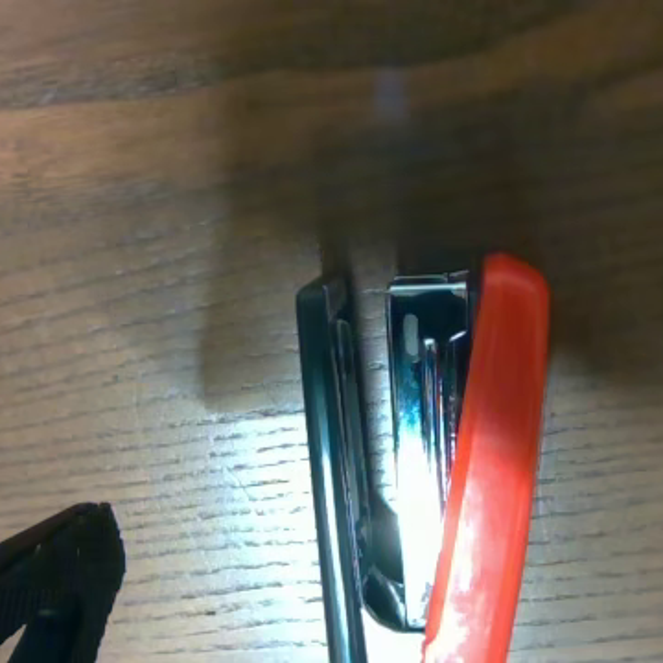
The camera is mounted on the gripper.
Prompt: Determine whether the stapler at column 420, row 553 is within 40 mm of the end-effector fingertips. Return a boolean.
Response: true

